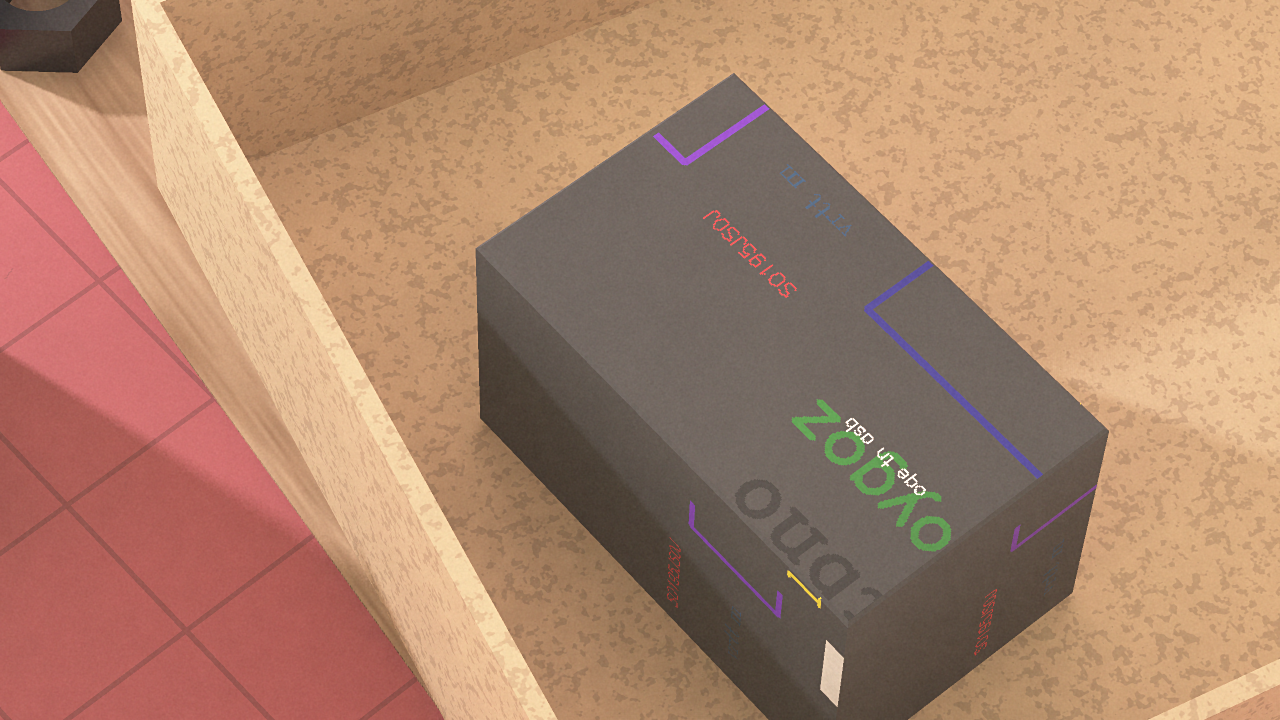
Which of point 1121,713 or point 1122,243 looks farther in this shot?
point 1122,243

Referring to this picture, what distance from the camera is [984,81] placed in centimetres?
97.4

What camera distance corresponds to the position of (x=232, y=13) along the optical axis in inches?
35.74

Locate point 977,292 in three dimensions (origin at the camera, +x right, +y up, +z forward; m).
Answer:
(0.079, 0.016, 0.942)

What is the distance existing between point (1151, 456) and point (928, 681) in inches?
3.37

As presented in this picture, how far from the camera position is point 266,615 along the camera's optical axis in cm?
89.7

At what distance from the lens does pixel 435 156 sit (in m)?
0.96

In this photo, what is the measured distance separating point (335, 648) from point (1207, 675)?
0.631 ft

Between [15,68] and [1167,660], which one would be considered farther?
[15,68]

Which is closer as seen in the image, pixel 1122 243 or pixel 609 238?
pixel 609 238

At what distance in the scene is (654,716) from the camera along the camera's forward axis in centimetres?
88.1

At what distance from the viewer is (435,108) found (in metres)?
0.97

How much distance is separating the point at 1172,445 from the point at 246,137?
0.746 ft

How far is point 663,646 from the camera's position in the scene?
89.0 cm

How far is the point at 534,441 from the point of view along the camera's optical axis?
0.90 m

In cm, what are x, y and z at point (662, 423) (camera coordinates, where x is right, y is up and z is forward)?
(0.5, -1.3, 83.8)

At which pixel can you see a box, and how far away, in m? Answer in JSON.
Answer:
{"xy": [783, 416], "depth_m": 0.839}

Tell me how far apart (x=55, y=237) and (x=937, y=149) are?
0.21 meters
